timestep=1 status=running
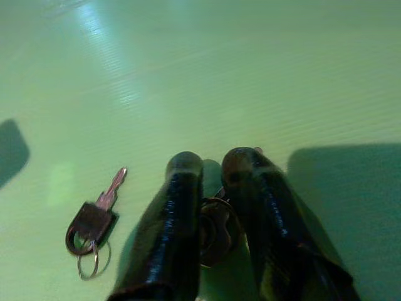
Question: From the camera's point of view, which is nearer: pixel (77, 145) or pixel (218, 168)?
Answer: pixel (218, 168)

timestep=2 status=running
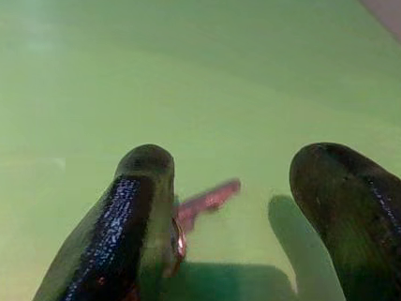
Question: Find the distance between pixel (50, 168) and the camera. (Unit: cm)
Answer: around 12.0 centimeters

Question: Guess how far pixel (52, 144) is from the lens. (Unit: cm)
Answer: around 12.6 centimeters

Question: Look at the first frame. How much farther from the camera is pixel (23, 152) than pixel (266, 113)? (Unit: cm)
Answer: around 2.8 centimeters

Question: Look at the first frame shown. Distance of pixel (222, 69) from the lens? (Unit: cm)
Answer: around 13.1 centimeters

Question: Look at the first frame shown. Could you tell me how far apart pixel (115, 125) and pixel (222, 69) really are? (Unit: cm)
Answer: around 6.2 centimeters

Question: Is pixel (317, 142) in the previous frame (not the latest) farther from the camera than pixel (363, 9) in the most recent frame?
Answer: no

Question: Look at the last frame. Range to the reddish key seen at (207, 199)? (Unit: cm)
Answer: around 12.0 centimeters

